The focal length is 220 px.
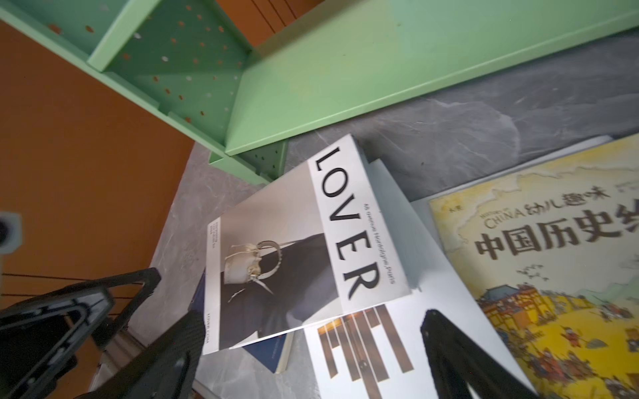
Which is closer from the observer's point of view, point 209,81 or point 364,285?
point 364,285

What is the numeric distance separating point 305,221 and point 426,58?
0.188 meters

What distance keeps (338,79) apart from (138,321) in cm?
65.4

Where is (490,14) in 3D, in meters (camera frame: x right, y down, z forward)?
(0.137, -0.129, 0.172)

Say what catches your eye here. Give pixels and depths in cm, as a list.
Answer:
- yellow picture book (553, 276): 19.3 cm

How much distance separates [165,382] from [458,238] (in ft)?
0.867

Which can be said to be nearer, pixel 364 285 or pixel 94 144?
pixel 364 285

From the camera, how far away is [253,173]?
369 millimetres

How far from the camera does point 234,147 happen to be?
1.013 feet

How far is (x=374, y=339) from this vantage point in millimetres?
223

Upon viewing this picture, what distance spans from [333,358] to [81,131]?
2.339 feet

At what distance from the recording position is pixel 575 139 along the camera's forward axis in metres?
0.216

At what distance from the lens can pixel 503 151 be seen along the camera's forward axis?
9.63 inches

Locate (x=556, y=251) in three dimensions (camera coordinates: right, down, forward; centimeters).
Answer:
(21.5, 4.7, 19.7)

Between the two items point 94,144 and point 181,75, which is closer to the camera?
point 181,75

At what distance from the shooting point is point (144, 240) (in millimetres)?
627

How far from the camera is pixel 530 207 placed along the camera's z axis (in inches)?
8.51

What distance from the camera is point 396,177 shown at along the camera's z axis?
303 millimetres
